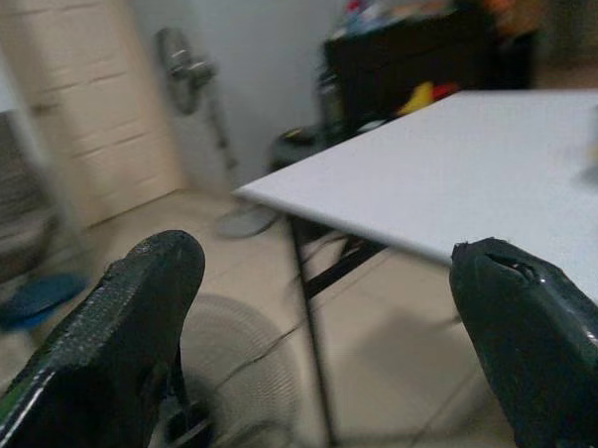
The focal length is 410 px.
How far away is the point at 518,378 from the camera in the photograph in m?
0.075

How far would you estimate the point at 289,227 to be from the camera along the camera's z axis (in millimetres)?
726

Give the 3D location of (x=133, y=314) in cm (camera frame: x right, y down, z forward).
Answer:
(-2.7, 1.5, 6.6)

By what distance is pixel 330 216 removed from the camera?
56.6cm

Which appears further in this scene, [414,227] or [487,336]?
[414,227]

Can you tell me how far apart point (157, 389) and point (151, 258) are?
0.024 m

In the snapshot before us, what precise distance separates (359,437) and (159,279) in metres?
0.960

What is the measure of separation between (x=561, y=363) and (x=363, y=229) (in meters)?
0.449

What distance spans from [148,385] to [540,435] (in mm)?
68

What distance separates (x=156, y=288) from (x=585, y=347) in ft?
0.232

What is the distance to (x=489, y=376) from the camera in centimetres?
8.5

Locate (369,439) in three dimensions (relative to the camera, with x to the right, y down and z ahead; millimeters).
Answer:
(155, 475, 893)

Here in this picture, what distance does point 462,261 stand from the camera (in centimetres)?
9.6

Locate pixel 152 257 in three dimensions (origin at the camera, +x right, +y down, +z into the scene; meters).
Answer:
(-0.029, 0.007, 0.079)

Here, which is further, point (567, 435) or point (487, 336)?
point (487, 336)

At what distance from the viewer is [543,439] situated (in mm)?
69

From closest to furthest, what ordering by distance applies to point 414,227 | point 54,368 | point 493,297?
point 54,368, point 493,297, point 414,227

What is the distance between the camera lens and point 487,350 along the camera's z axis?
3.35 inches

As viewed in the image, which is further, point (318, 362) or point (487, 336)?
point (318, 362)

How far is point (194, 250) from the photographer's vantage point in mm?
97

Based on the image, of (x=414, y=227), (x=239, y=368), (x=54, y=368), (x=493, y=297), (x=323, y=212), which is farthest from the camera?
(x=239, y=368)

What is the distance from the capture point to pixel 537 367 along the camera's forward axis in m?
0.070
